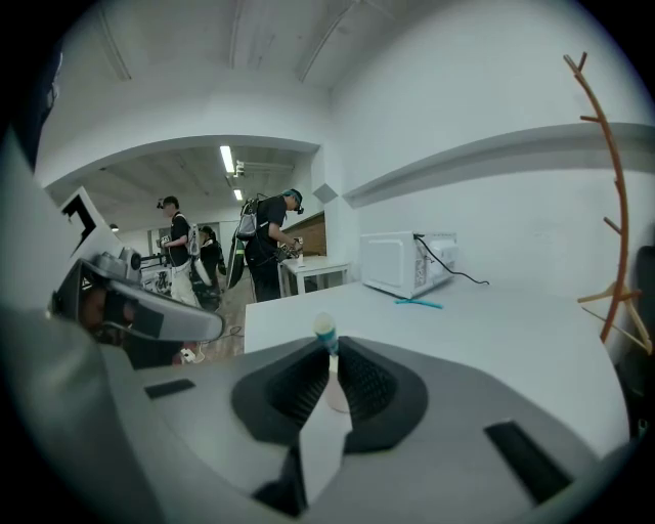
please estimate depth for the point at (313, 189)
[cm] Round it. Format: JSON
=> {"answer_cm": 179}
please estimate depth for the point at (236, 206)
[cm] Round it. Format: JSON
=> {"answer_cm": 468}
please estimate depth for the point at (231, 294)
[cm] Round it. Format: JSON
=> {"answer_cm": 287}
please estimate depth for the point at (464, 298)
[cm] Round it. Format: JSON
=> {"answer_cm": 48}
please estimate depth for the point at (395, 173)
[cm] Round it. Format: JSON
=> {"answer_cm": 102}
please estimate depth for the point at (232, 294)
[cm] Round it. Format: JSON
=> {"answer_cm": 286}
